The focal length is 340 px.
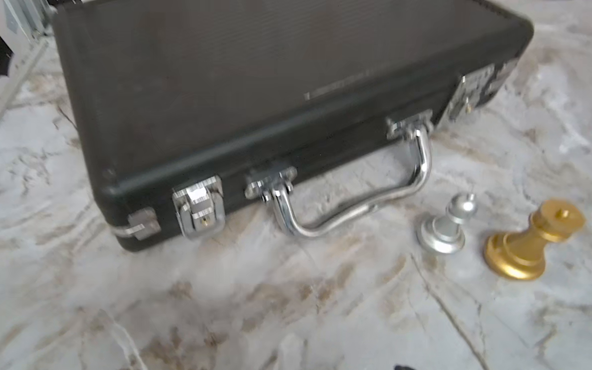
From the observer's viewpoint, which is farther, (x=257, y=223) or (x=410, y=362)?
(x=257, y=223)

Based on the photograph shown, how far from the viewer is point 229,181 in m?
0.189

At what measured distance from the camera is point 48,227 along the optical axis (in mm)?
200

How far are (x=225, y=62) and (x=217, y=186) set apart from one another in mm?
81

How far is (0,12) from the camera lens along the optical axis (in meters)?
0.332

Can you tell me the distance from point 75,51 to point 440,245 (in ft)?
0.866

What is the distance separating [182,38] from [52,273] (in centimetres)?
17.0

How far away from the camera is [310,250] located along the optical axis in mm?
216

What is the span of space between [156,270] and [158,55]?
0.436 feet

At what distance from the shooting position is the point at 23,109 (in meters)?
0.261

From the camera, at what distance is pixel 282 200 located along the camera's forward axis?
202 mm

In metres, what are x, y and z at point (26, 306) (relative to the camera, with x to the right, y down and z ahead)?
(-0.160, 0.068, 0.170)

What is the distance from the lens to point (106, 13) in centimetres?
24.0

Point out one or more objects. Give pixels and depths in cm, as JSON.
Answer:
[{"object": "silver chess pawn", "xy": [446, 230], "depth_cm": 21.8}, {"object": "flat black briefcase", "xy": [269, 65], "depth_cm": 21.5}]

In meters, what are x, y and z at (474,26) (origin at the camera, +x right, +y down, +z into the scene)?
(0.111, -0.097, 0.254)

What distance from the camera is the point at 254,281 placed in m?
0.199

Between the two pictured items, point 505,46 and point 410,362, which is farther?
point 505,46

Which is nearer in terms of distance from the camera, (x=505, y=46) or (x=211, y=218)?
(x=211, y=218)
